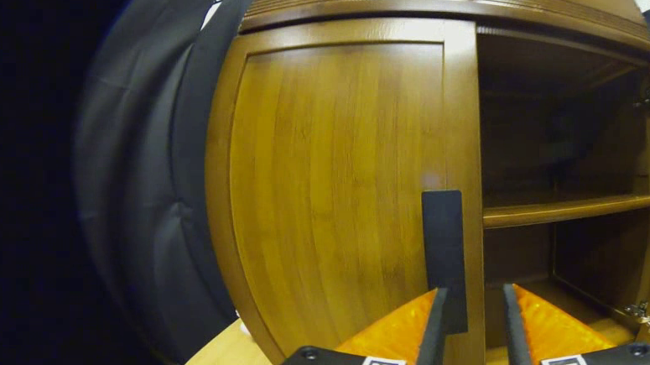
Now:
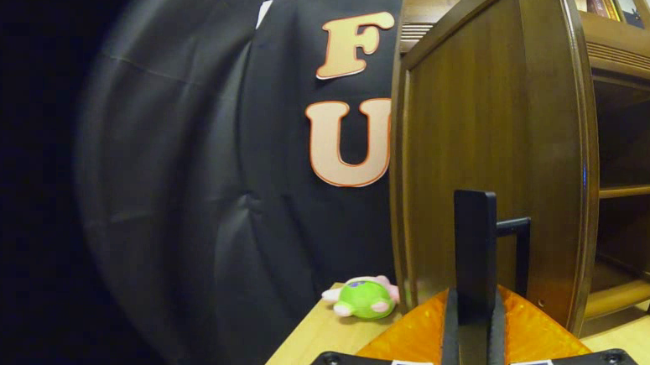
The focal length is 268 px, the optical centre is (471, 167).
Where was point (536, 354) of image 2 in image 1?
on the gripper
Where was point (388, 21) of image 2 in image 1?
hidden
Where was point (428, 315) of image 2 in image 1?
on the gripper
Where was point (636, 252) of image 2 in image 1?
[603, 284]
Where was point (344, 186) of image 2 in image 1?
hidden
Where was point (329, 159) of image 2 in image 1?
hidden
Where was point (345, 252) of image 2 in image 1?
hidden
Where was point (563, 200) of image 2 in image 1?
moved
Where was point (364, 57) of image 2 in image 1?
hidden
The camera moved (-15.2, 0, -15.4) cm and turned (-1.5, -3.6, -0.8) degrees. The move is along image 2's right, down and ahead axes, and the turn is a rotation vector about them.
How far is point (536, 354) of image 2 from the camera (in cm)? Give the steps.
In image 1: it moves with the camera, so can't triangulate
Estimated depth ≈ 6.7 cm
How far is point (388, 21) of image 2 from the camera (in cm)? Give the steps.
In image 1: hidden, so can't triangulate
Estimated depth ≈ 84.4 cm
